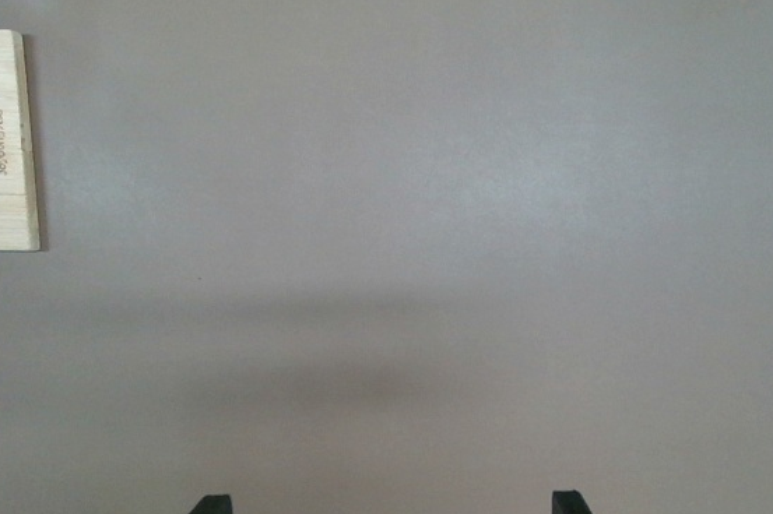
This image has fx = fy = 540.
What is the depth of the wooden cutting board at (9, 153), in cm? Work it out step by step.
Actual span ≈ 23.3 cm
Edges: (9, 31), (9, 249)
Apparent span = 249 - 31 = 218 px
Distance from the camera = focal length * actual span / apparent span = 540 * 23.3 / 218 = 57.7 cm
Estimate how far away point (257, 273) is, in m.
0.62
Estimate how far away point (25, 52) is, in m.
0.59
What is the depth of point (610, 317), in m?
0.62
